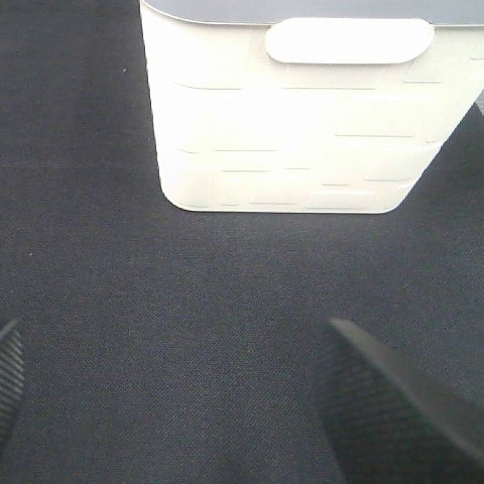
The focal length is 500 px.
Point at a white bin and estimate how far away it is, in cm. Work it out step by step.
Pixel: (301, 121)
Opposite edges: (151, 106), (470, 106)
Apparent size = 470 − 151 = 319 px
Real size ≈ 20.1 cm
Distance from the camera = focal length × real size ÷ apparent size = 500 × 20.1 ÷ 319 = 31.5 cm
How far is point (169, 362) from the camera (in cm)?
33.8
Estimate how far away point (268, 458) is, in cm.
30.2
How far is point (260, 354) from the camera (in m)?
0.342
